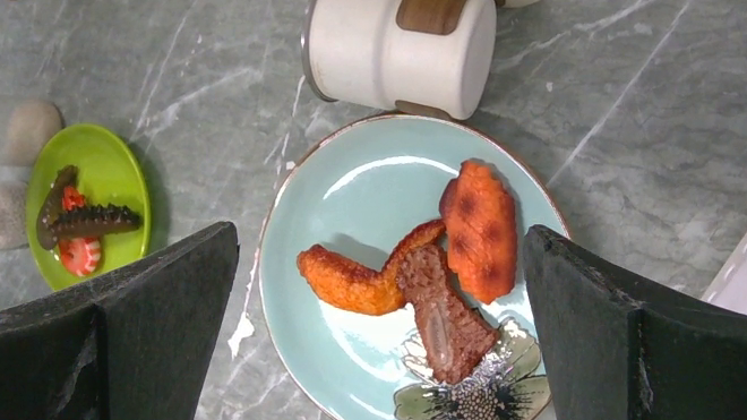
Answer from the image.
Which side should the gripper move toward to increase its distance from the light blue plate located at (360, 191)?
right
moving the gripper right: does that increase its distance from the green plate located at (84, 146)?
yes
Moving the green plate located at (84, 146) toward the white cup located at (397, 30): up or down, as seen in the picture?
up
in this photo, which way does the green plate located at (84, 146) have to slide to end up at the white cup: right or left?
right
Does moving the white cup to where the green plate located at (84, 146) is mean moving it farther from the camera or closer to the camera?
farther
